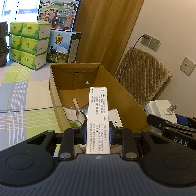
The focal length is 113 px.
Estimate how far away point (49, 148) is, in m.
0.073
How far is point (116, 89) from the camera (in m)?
0.400
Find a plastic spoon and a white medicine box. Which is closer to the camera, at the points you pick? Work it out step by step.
Plastic spoon: at (76, 105), depth ≈ 42.3 cm
White medicine box: at (98, 119), depth ≈ 13.5 cm
Depths: 13.5 < 42.3
Closer: white medicine box
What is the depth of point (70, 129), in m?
0.102
